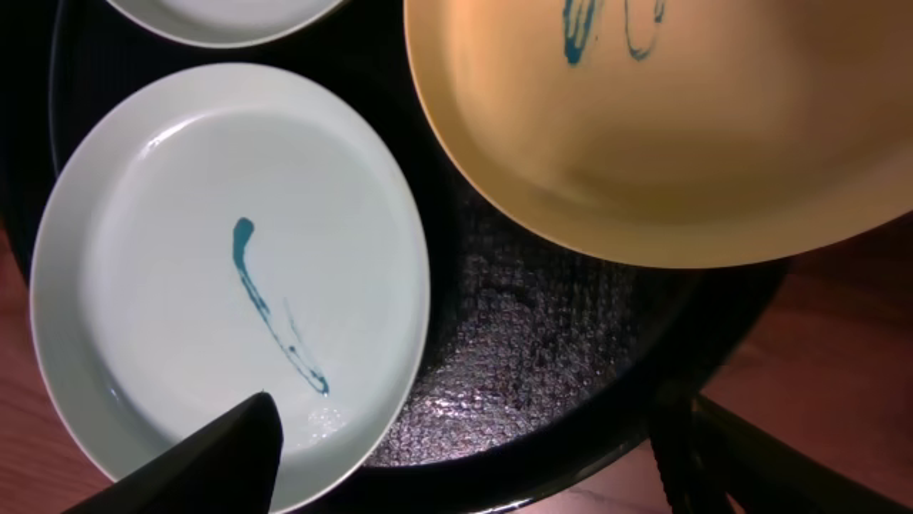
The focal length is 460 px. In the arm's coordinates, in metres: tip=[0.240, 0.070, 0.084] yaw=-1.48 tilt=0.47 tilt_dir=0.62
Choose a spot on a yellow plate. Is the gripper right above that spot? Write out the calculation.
Yellow plate: at (679, 130)
Where the gripper would land: (509, 338)
Gap right in the image ≈ 0.057 m
Gap up in the image ≈ 0.074 m
Image right, in the arm's axes = (cos(yaw), sin(yaw)) = (cos(-1.48), sin(-1.48)) = (0.091, -0.996)
Image up, in the arm's axes = (-sin(yaw), cos(yaw)) = (0.996, 0.091)
Move = gap right × image right + gap up × image up = 0.057 × (0.091, -0.996) + 0.074 × (0.996, 0.091) = (0.079, -0.050) m
Goal = tip + move = (0.240, 0.070) + (0.079, -0.050) = (0.319, 0.020) m
Length of the move = √(0.079² + (-0.050)²) = 0.093 m
Lined up (within 0.02 m)? 0.093 ≥ 0.02, so no
